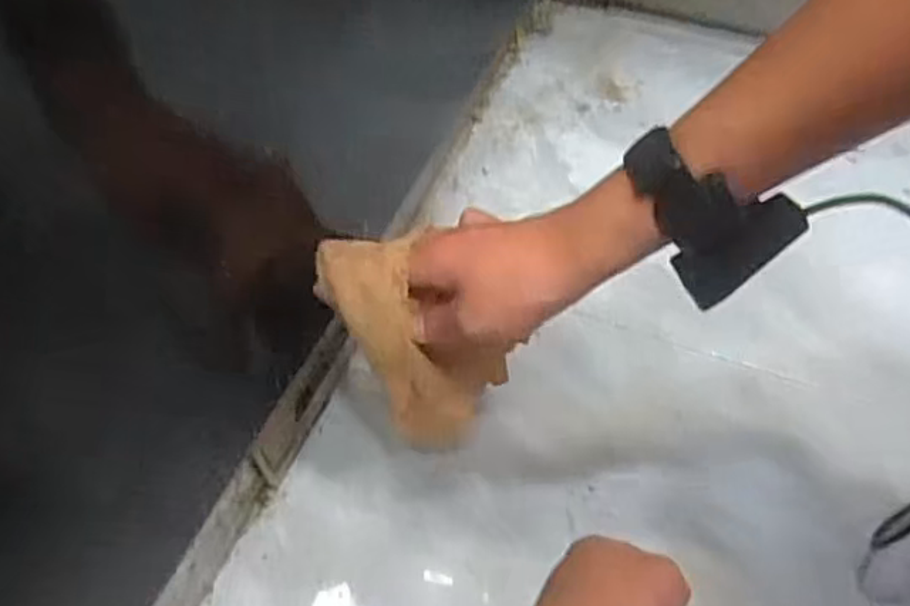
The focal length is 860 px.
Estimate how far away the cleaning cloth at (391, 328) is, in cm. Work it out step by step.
Opposite edges: (334, 239), (456, 445)
Physical span ≈ 14.4 cm
Span in the image = √((456 − 334)² + (445 − 239)²) = 239 px
Depth = focal length × physical span ÷ span in the image = 860 × 14.4 ÷ 239 = 51.8 cm
